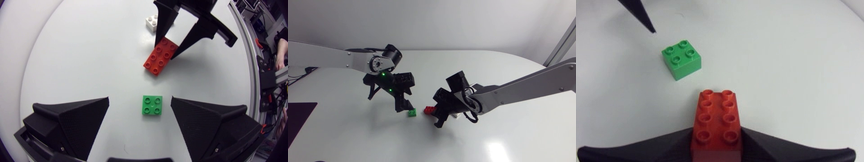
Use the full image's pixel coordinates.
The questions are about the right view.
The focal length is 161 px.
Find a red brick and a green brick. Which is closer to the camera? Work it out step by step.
Red brick: pixel (717, 126), depth ≈ 11.0 cm
Green brick: pixel (682, 59), depth ≈ 15.5 cm
Comparison: 11.0 < 15.5
Answer: red brick
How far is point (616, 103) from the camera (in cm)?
14.5
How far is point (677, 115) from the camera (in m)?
0.147
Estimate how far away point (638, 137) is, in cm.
13.1
